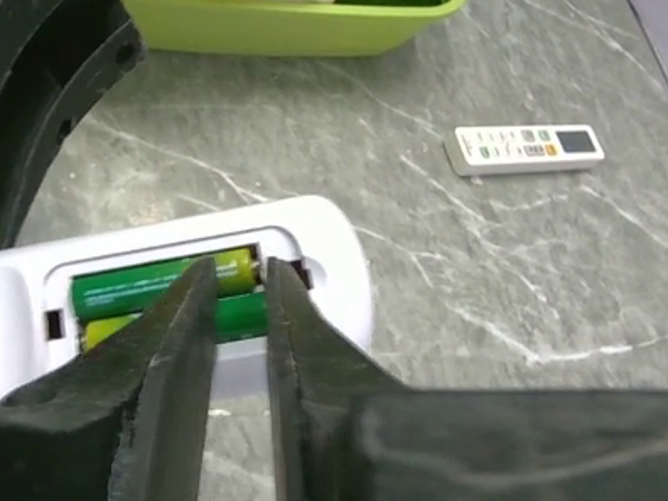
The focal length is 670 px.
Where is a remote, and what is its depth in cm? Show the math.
Pixel: (479, 149)
Opposite edges: (524, 127), (525, 173)
Apparent size = √((525 − 524)² + (173 − 127)²) = 46 px
True size ≈ 3.9 cm
Depth = focal length × true size ÷ apparent size = 670 × 3.9 ÷ 46 = 56.8 cm
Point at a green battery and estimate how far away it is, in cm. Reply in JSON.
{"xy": [117, 292], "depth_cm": 16.0}
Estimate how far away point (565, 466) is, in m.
0.031
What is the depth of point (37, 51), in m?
0.203
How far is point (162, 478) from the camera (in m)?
0.079
